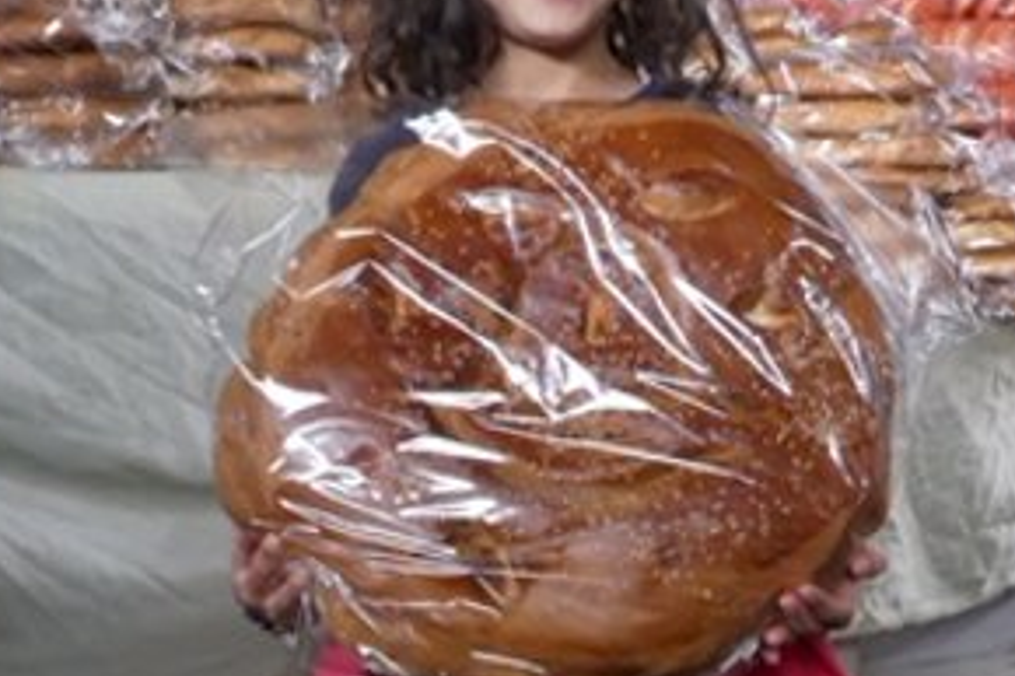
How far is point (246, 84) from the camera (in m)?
2.195
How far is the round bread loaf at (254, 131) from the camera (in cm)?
219.7
